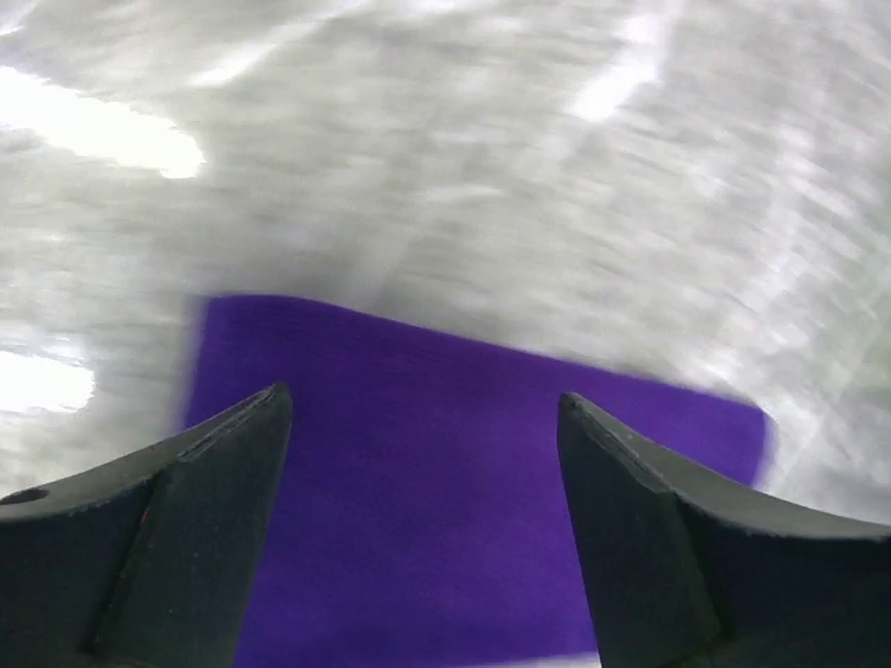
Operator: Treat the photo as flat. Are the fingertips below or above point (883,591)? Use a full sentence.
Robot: In the photo, the fingertips are above point (883,591).
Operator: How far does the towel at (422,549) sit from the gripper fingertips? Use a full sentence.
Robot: The towel lies roughly 0.109 m from the fingertips.
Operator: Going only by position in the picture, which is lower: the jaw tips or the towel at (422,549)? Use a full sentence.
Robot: The towel at (422,549) is lower in the picture.
